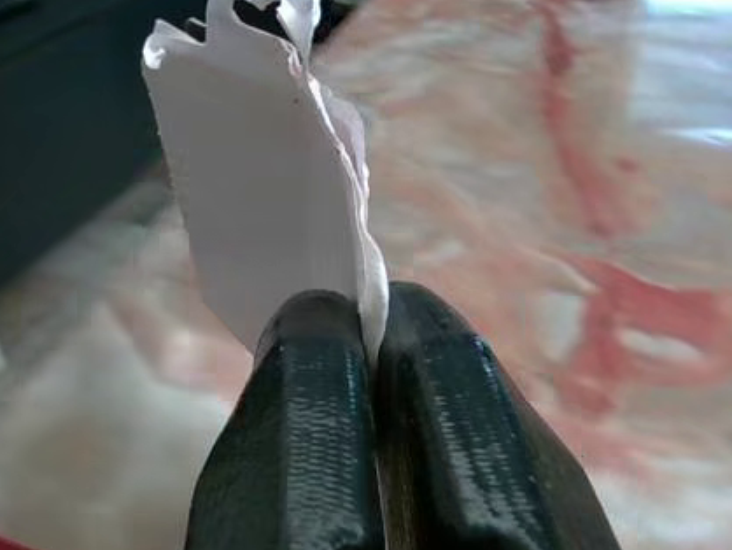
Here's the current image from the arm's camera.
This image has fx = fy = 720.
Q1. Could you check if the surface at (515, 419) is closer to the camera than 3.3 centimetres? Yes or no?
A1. no

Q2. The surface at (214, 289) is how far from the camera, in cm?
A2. 15.9 centimetres

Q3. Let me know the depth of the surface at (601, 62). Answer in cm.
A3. 43.3 centimetres

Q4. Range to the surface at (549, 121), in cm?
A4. 36.8 centimetres

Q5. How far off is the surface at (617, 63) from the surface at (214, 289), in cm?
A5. 35.0 centimetres

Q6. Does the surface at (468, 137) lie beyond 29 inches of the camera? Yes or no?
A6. no

